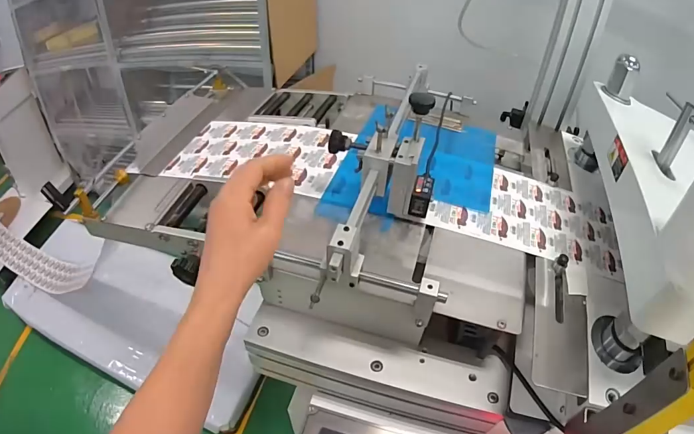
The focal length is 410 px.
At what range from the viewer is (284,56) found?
1.34 meters

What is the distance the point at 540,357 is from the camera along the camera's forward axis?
396 mm

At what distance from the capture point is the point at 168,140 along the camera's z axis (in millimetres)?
703

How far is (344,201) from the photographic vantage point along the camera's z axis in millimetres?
559

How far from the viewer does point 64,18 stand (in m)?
1.45

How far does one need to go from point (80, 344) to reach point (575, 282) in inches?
70.42

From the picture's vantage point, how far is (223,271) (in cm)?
30.0

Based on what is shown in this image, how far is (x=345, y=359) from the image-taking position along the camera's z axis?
0.47m

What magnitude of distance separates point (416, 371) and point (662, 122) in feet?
2.09

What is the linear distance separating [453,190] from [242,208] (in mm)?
357

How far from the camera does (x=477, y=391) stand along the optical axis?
45.0 cm

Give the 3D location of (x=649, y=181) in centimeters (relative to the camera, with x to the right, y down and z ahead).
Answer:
(36.4, -6.1, 39.8)

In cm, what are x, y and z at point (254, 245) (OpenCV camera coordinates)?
(-7.3, 2.2, 31.9)

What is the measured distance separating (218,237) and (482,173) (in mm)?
451

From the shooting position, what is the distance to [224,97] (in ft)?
2.83

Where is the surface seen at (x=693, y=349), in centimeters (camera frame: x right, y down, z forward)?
(25.9, 8.3, 21.0)

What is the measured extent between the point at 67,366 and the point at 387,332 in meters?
1.63
